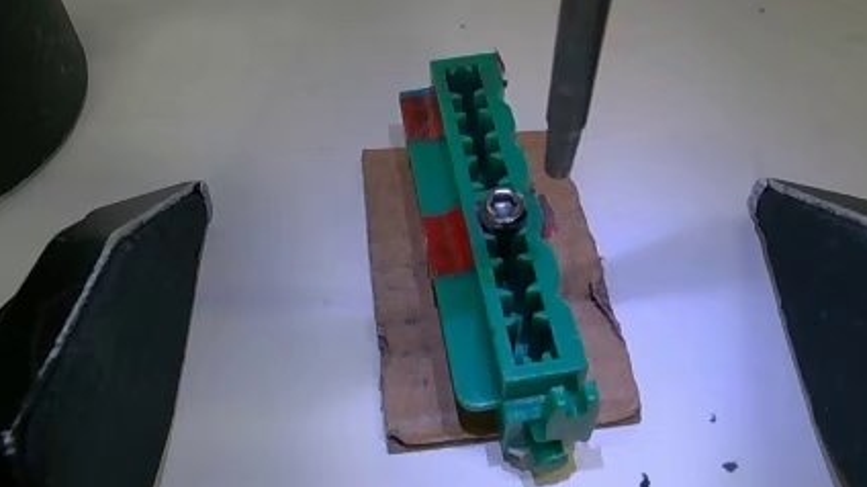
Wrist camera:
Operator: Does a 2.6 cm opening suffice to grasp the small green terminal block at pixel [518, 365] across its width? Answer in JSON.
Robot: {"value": true}
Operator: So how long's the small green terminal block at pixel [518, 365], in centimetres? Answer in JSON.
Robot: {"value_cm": 5.0}
